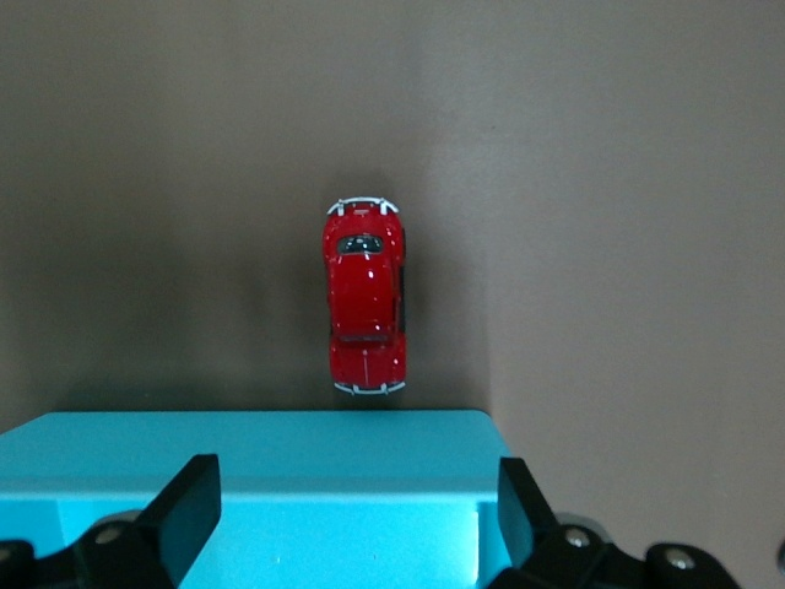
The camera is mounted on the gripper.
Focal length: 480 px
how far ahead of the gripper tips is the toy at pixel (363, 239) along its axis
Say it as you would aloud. ninety-four millimetres
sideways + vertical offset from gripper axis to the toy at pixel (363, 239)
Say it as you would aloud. five millimetres to the left, seventy-nine millimetres up
